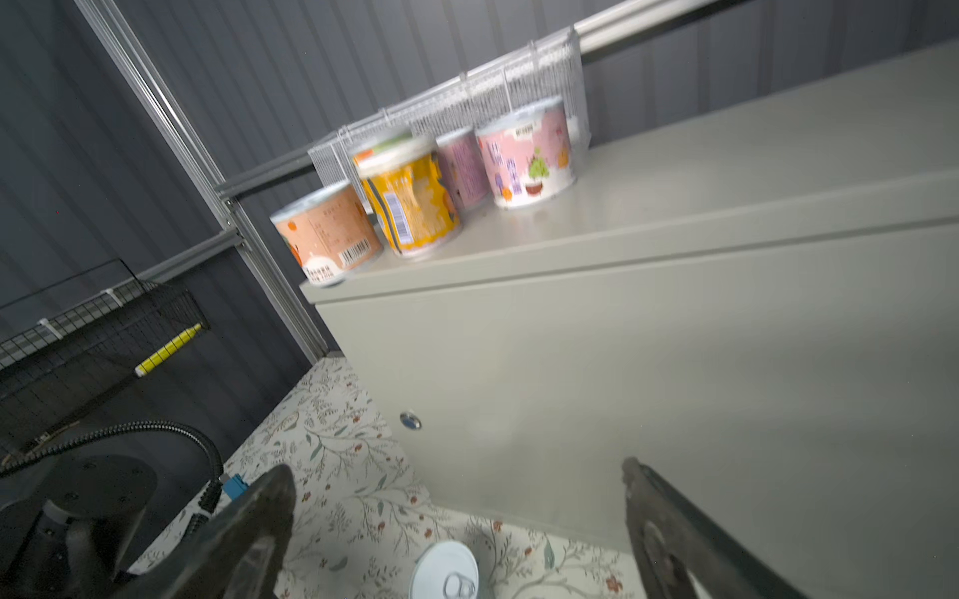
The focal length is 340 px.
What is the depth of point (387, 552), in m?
0.45
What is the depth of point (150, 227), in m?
0.69
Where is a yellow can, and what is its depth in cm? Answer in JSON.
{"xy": [411, 202], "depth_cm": 25.3}
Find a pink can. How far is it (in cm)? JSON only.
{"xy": [524, 142], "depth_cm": 25.8}
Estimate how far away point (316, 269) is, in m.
0.29
